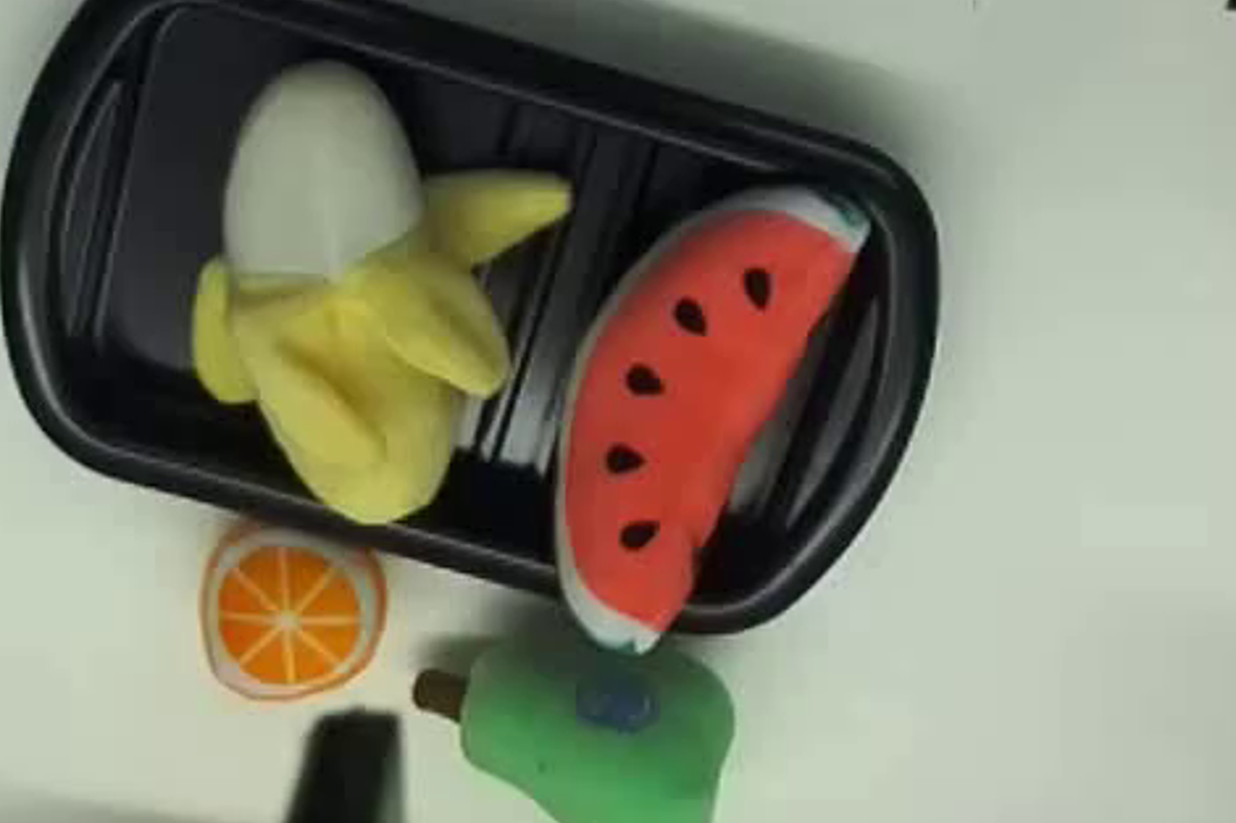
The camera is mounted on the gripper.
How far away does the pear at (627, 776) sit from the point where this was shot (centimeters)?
I'd say 55.8 cm.
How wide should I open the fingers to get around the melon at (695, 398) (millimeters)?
Somewhere near 55 mm.
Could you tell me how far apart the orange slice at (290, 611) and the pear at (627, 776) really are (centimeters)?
I get 10.9 cm.
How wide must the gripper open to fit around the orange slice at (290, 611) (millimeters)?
roughly 56 mm
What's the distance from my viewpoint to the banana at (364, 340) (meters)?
Maybe 0.512 m.
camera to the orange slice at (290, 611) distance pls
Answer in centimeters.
56.0 cm.
